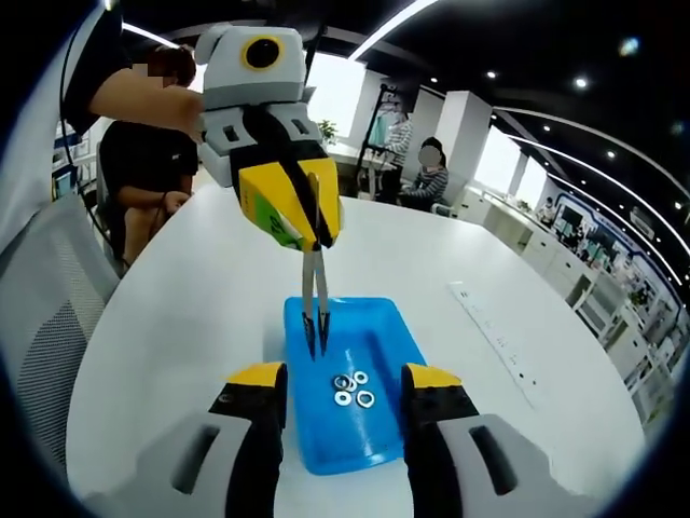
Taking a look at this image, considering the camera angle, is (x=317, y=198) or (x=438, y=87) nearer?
(x=317, y=198)

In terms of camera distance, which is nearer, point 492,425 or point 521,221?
point 492,425

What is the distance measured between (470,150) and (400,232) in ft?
13.117

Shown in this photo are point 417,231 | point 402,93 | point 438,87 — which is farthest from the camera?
point 438,87

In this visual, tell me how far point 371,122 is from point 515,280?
1.637 meters

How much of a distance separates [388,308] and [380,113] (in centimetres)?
189.1

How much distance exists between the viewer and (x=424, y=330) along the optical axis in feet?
0.979

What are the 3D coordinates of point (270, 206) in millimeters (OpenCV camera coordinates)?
(-32, -24, 90)

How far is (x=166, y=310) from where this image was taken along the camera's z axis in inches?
8.29

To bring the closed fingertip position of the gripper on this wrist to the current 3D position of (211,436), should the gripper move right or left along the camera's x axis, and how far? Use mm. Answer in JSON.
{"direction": "left", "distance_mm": 45}

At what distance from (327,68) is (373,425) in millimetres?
4627

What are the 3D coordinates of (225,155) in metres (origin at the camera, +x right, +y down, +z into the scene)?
(-0.063, -0.057, 0.098)

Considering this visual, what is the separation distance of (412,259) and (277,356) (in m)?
0.349

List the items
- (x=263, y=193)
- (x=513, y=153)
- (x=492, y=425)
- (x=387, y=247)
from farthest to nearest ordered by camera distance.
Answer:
(x=513, y=153) → (x=387, y=247) → (x=263, y=193) → (x=492, y=425)

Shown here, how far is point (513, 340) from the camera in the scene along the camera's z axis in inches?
12.29

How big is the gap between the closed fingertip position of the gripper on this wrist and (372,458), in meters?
0.109

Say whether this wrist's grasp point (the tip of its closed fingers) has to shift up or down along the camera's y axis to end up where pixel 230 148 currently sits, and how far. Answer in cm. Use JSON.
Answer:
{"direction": "up", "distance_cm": 12.3}

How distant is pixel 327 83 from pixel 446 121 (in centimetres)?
229.5

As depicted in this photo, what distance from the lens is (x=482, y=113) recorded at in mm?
2915

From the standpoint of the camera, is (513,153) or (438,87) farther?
(513,153)

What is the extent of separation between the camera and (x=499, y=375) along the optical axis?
0.244 metres

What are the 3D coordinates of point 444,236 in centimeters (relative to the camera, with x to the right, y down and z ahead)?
(30.4, -8.3, 65.5)

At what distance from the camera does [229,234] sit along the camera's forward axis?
0.385 meters

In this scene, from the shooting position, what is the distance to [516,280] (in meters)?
0.542

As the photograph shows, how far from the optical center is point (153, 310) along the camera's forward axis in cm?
20.1

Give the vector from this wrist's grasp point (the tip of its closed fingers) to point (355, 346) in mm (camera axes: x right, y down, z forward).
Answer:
(6, 34, 123)

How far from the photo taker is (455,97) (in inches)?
117.25
